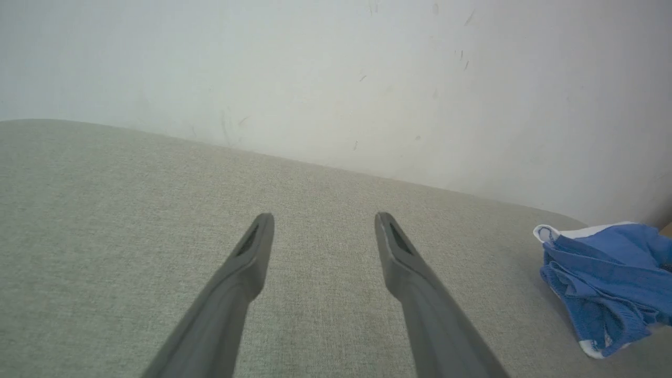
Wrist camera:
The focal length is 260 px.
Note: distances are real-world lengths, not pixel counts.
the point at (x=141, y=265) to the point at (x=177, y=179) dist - 118 millimeters
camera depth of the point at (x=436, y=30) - 435 millimeters
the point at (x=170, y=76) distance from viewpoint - 442 millimeters
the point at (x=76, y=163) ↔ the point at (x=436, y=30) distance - 532 millimeters
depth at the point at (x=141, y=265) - 177 millimeters
